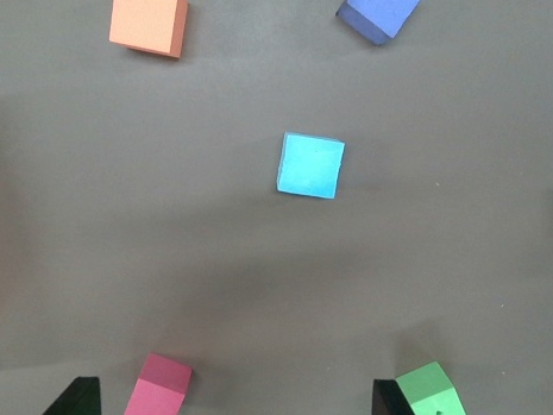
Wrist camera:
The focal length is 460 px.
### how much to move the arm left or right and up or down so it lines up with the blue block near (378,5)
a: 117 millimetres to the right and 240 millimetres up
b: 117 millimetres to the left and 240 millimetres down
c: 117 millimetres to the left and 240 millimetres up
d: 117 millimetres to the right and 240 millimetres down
a

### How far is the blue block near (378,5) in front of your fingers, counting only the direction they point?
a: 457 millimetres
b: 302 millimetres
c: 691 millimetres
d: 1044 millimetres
b

